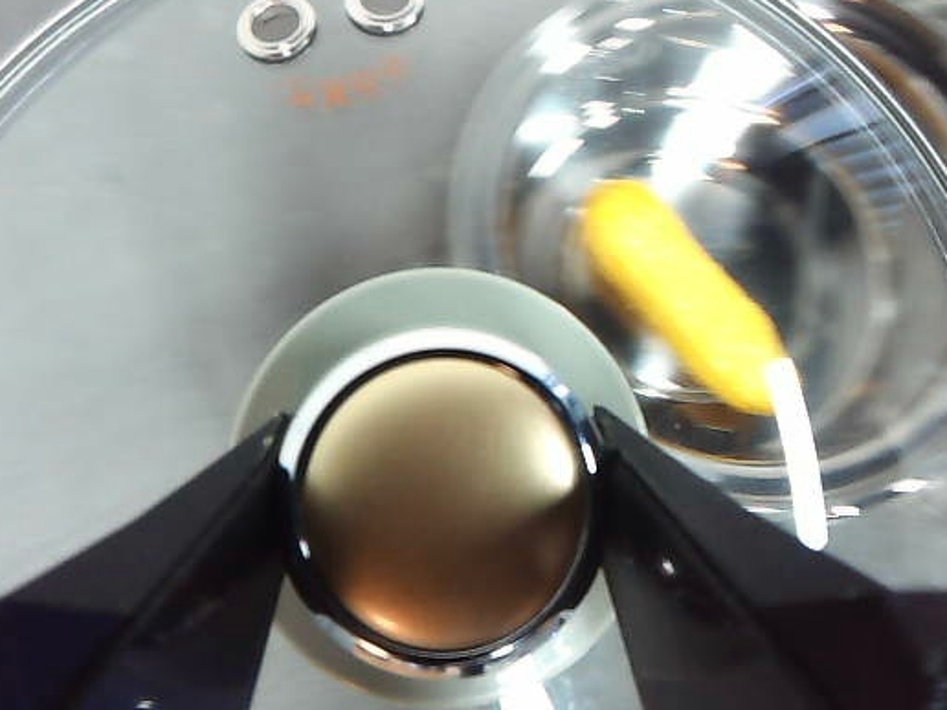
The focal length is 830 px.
The yellow corn: how wide?
=> 43mm.
Quick question, how long is the yellow corn?
=> 120mm.
Depth reading at the yellow corn?
=> 381mm.
